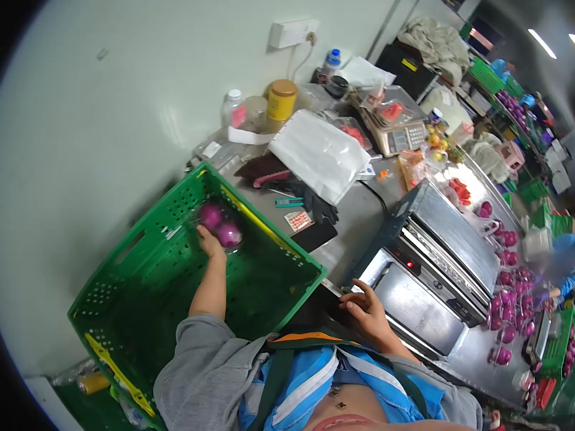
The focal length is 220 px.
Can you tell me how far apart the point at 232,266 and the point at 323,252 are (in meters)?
0.276

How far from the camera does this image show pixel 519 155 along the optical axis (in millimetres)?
1162

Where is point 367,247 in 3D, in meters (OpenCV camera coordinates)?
(0.258, 0.105, 0.681)

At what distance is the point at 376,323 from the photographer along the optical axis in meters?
0.357

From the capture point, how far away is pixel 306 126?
631 mm

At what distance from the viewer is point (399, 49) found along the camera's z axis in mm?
1195

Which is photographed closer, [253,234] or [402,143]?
[253,234]

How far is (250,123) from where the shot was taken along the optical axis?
77.7 centimetres

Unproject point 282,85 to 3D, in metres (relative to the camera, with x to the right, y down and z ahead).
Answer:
(-0.032, -0.482, 0.726)

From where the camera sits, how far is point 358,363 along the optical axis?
0.768 feet

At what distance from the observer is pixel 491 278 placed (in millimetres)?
523

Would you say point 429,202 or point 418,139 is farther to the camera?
point 418,139

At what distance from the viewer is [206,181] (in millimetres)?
577

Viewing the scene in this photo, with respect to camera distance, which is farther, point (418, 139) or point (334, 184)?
point (418, 139)

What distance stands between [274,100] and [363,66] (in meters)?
0.725

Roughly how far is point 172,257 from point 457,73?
2352 millimetres

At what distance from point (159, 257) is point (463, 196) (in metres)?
1.302

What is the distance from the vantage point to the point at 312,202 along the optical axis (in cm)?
69.2

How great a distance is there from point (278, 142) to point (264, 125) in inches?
7.63

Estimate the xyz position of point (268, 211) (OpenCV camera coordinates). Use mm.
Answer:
(-60, -11, 684)

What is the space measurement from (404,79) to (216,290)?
1.828 meters
